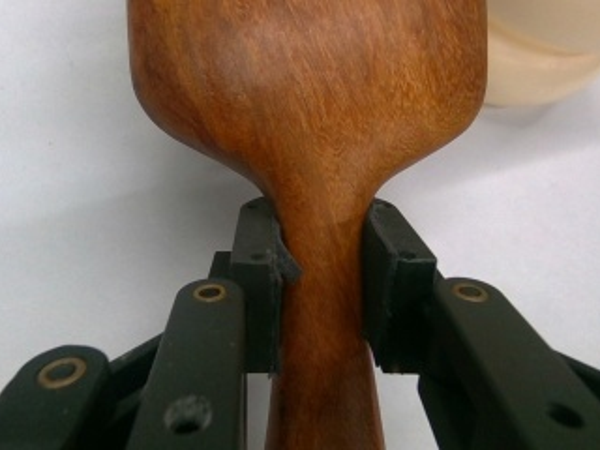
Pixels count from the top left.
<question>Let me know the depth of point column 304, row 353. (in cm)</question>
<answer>7.8 cm</answer>
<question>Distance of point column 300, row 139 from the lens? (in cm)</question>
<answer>7.5 cm</answer>
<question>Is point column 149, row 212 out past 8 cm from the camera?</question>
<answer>Yep</answer>
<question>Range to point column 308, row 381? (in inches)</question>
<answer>3.0 in</answer>
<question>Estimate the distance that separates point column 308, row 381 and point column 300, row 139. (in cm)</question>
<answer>4.5 cm</answer>
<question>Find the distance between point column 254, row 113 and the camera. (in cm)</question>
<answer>7.4 cm</answer>
